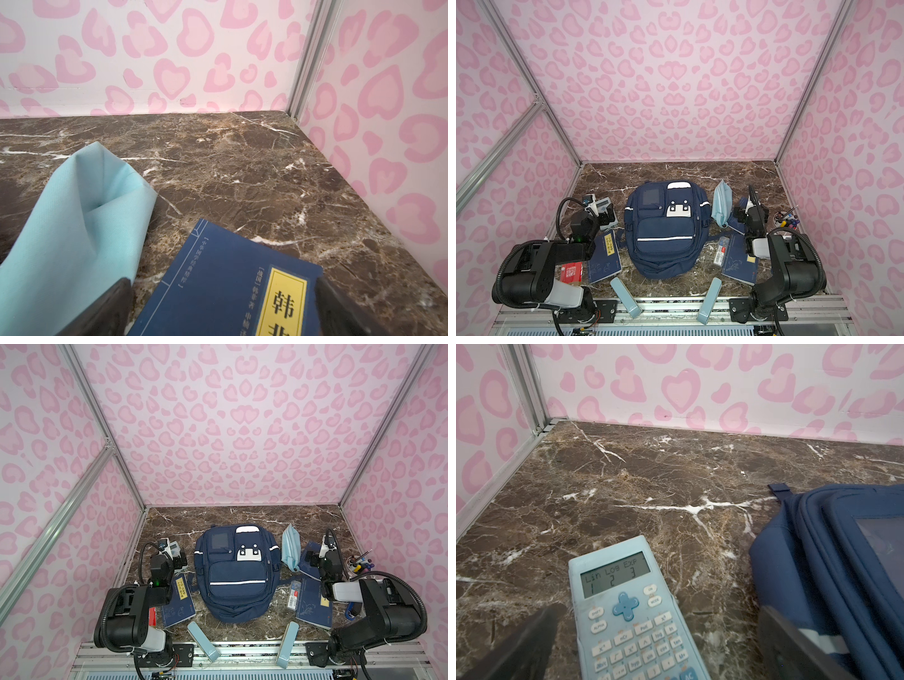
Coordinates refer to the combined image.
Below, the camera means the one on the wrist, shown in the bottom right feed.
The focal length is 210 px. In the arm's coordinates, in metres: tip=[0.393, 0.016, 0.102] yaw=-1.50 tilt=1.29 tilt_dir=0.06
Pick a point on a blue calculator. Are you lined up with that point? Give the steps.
Blue calculator: pixel (632, 618)
Where the gripper would land, going straight down: (648, 665)
Error right in the image ≈ -0.014 m
Error up in the image ≈ 0.028 m
Image right, in the arm's axes = (cos(yaw), sin(yaw)) = (cos(-1.50), sin(-1.50)) = (0.071, -0.997)
Image up, in the arm's axes = (-sin(yaw), cos(yaw)) = (0.997, 0.071)
Move = error right × image right + error up × image up = -0.014 × (0.071, -0.997) + 0.028 × (0.997, 0.071) = (0.027, 0.016) m
Goal = tip + move = (0.393, 0.016) + (0.027, 0.016) = (0.420, 0.032) m
Distance to move = √(0.027² + 0.016²) = 0.031 m
Lined up (within 0.02 m)? 0.031 ≥ 0.02, so no
